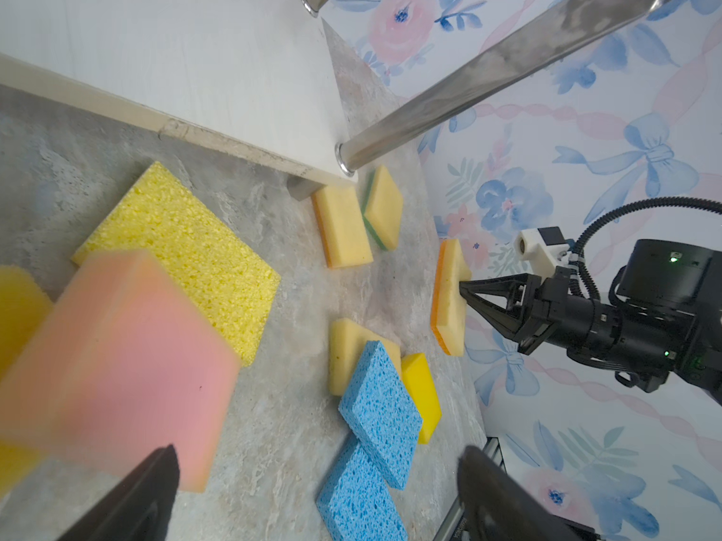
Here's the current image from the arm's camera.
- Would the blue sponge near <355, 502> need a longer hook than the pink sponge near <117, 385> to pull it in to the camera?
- yes
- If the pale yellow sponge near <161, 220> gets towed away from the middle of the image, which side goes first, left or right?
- left
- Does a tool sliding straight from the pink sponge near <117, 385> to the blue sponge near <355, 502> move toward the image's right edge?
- yes
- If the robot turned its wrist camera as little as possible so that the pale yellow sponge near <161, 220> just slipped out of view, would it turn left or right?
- right
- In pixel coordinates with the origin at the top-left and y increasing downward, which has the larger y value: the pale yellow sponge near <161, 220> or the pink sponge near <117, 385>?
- the pink sponge
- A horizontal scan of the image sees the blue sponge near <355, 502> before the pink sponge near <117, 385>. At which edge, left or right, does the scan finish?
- left
